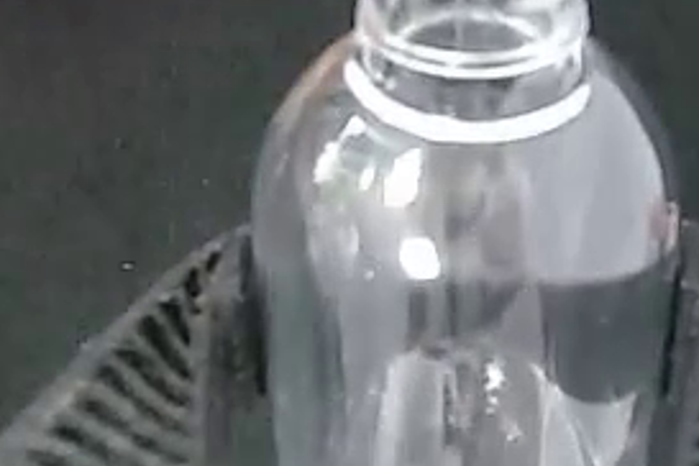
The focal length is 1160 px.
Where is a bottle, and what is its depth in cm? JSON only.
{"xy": [467, 206], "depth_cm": 10.9}
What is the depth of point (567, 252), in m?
0.111
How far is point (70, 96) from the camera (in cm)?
24.8
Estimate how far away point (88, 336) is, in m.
0.239
